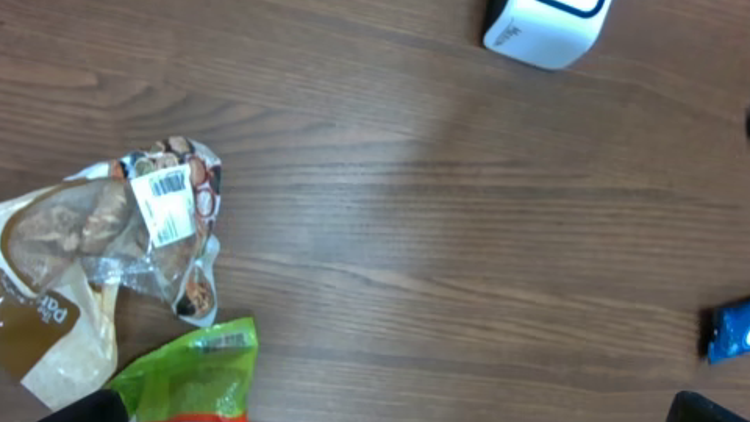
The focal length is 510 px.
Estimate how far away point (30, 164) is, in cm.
37.5
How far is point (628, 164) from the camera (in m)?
0.51
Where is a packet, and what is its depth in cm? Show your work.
Position in the image: (13, 271)
Endpoints: (41, 189), (109, 376)
Span in the image = √((109 - 41)² + (376 - 189)²) = 199 px
Real span ≈ 13.6 cm
Distance = focal length · real span / span in the image = 510 · 13.6 / 199 = 34.9 cm
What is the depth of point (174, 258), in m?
0.36
